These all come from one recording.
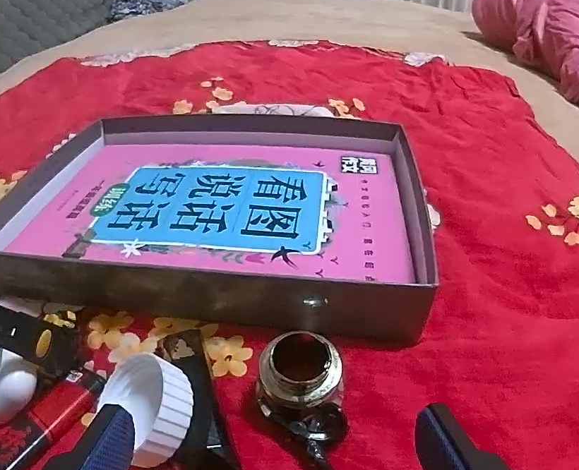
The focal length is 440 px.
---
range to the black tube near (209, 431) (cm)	16.5
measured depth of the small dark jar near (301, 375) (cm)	18.1
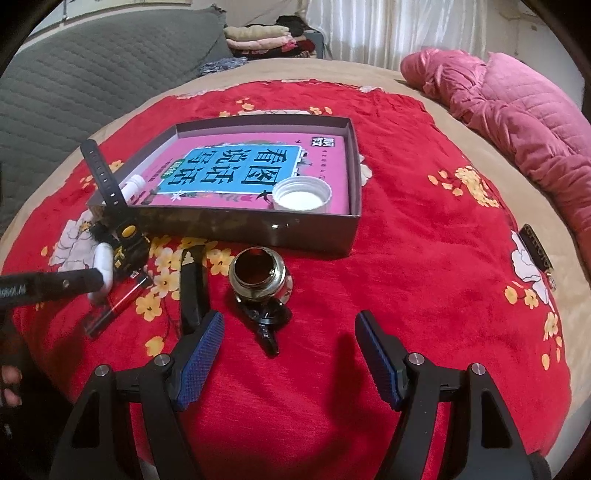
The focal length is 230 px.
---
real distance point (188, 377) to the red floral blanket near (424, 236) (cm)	21.1
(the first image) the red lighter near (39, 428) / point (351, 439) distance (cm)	14.7
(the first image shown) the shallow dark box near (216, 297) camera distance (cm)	22.3
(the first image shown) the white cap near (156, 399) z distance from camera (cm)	17.0
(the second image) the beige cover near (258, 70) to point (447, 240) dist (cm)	115.9
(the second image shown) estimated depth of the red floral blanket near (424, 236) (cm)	18.8
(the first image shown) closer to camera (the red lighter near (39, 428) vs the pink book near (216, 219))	red lighter
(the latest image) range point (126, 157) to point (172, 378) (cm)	42.3
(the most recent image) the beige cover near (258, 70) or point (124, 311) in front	point (124, 311)
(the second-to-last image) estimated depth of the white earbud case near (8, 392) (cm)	17.0
